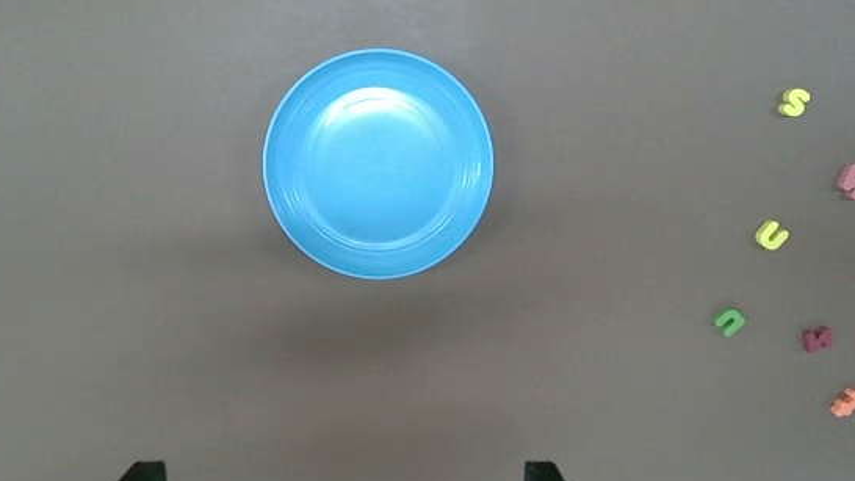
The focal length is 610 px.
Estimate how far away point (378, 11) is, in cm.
51.7
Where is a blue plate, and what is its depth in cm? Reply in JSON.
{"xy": [381, 163], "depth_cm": 53.8}
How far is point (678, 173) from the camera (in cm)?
56.0
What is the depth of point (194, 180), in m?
0.541
